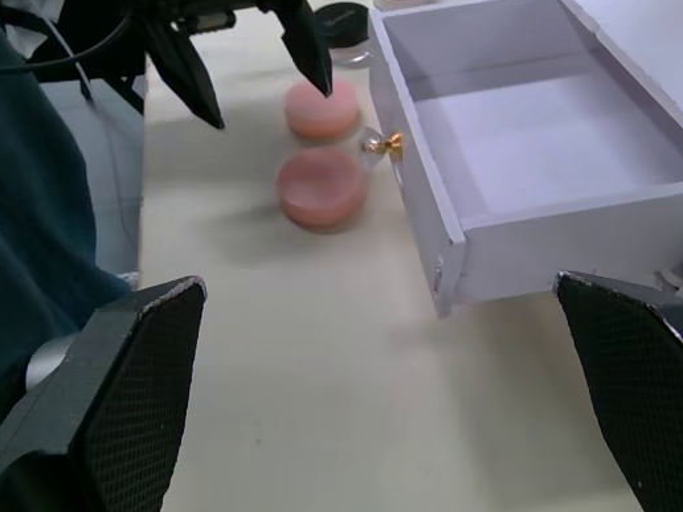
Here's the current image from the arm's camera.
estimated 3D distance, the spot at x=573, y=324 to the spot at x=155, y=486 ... 7.7 cm
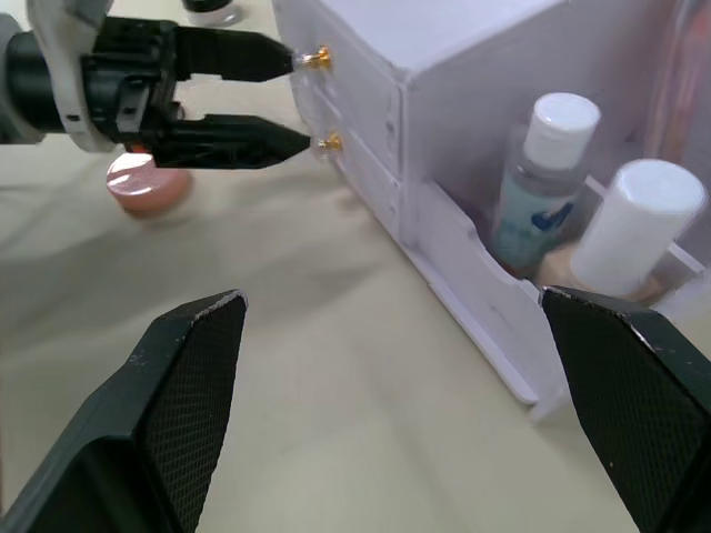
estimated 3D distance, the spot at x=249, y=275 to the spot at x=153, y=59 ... 12.2 cm
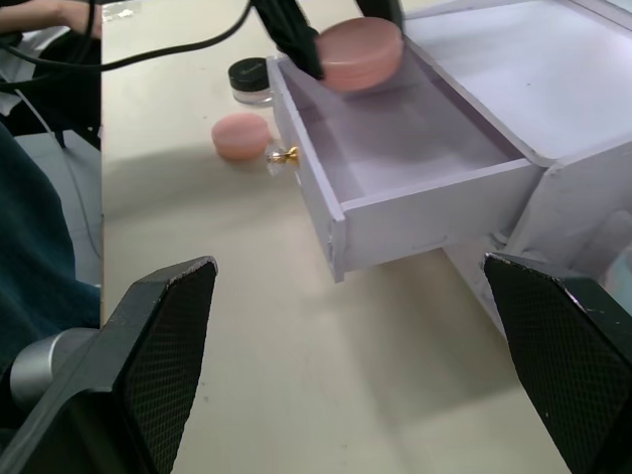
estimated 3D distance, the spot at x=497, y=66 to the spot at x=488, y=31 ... 4.4 cm
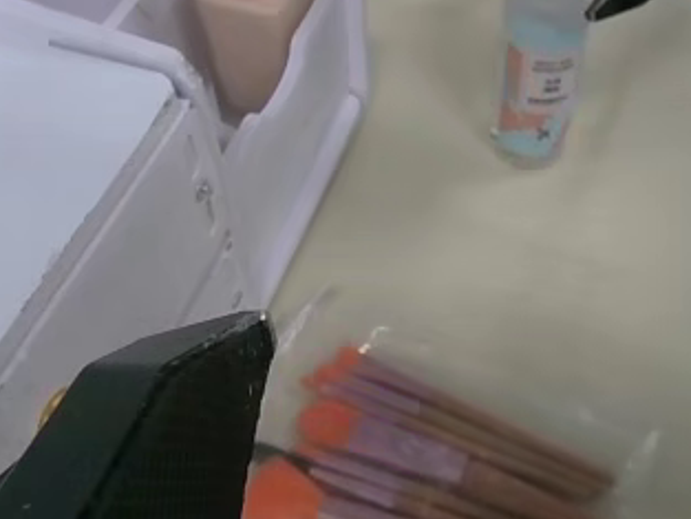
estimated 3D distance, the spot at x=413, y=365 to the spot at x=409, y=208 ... 7.0 cm
